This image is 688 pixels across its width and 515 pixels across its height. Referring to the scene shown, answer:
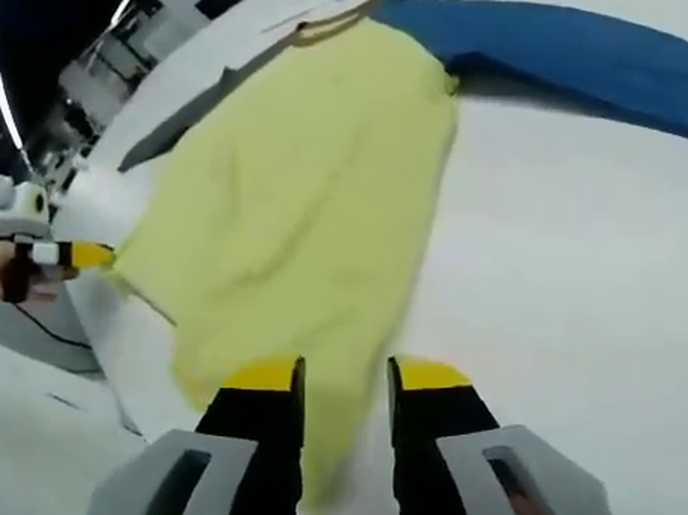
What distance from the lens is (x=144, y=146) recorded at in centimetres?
51.3

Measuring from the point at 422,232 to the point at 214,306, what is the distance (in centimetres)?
13.4

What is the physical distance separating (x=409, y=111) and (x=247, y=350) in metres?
0.166

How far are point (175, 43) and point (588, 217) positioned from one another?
94.16 inches

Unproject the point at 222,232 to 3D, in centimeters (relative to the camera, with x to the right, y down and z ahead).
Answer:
(-8.8, -1.7, 22.1)

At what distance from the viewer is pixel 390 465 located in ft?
0.353

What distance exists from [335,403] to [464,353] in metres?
0.058

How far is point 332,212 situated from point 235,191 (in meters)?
0.102

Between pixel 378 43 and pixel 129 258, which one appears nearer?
pixel 378 43

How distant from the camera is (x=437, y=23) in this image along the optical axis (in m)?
0.209

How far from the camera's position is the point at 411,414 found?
7.7 centimetres

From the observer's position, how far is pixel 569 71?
0.423ft

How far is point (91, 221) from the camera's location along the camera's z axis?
0.529m

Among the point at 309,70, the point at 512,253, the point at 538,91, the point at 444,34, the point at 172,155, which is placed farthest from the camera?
the point at 172,155

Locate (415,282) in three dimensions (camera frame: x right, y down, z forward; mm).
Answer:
(31, 11, 138)

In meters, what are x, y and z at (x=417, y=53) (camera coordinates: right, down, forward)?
(0.056, -0.151, 0.201)

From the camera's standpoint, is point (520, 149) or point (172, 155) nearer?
point (520, 149)

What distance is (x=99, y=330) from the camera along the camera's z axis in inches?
11.43

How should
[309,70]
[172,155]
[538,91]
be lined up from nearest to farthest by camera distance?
[538,91] → [309,70] → [172,155]

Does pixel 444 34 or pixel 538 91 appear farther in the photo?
pixel 444 34

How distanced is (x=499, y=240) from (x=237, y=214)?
17.3 cm

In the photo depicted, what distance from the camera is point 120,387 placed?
0.730 ft

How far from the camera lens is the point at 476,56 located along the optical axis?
0.148 meters
